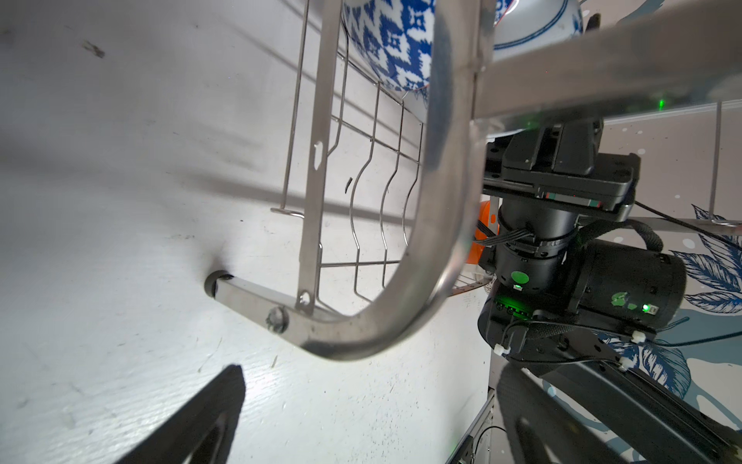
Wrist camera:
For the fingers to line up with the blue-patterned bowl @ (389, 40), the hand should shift 1.2 centimeters to the right.
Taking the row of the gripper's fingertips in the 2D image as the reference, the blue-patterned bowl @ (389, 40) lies above it.
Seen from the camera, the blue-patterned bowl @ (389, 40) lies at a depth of 13.3 centimeters.
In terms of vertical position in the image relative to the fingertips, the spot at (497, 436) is further down.
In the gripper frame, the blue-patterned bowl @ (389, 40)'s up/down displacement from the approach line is 10.8 centimeters up.
